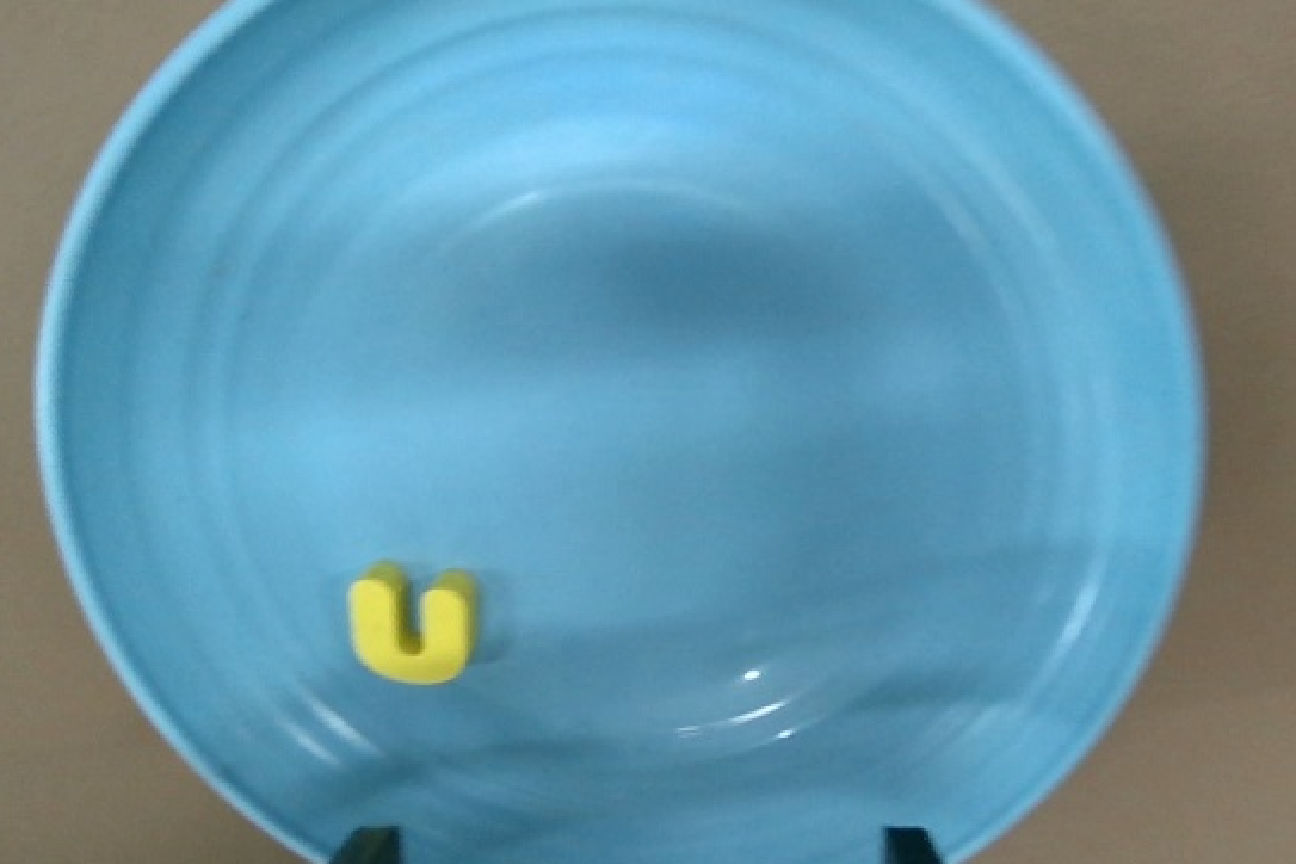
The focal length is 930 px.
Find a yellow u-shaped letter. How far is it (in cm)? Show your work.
Position in the image: (414, 621)
Endpoints: (348, 617), (476, 632)
Size in the image = √((476 - 348)² + (632 - 617)²) = 129 px
Physical size ≈ 2.5 cm
Depth = focal length × physical size / size in the image = 930 × 2.5 / 129 = 18.0 cm
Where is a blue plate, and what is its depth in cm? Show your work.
Position in the image: (1077, 213)
Endpoints: (41, 437), (1199, 437)
Size in the image = 1199 - 41 = 1158 px
Physical size ≈ 19.0 cm
Depth = focal length × physical size / size in the image = 930 × 19.0 / 1158 = 15.3 cm
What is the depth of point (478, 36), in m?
0.14
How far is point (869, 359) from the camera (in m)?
0.17
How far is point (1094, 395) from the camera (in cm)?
16.2
